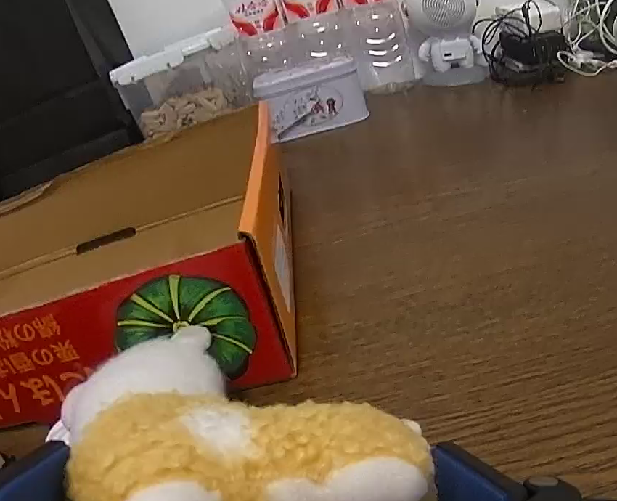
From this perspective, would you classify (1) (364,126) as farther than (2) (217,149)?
Yes

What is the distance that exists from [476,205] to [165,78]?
33.7cm

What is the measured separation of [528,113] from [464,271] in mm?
254

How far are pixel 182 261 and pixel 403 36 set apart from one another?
1.591 ft

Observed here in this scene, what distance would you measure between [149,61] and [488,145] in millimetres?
324

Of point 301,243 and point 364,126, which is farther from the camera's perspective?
point 364,126

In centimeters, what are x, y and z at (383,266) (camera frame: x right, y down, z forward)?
(4.1, 0.8, 29.2)

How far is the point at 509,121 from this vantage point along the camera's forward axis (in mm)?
441

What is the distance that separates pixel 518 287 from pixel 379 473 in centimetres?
15.5

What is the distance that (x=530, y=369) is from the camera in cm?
19.9

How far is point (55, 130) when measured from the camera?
555 mm

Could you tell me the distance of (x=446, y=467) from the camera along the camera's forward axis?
0.398ft

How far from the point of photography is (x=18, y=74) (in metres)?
0.524

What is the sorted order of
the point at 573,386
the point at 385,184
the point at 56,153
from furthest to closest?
1. the point at 56,153
2. the point at 385,184
3. the point at 573,386

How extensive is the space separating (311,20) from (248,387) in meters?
0.460

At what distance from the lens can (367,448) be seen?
12.5 cm

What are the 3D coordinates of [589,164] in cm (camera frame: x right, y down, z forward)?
(19.5, -6.4, 33.6)

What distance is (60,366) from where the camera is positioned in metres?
0.219

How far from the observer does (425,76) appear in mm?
609

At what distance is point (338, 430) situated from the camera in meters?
0.131

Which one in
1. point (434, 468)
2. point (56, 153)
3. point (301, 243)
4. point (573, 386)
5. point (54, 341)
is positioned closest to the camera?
point (434, 468)

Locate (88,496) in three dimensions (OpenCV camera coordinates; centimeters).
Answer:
(-5.0, 5.5, 10.6)

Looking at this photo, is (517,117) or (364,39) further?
(364,39)
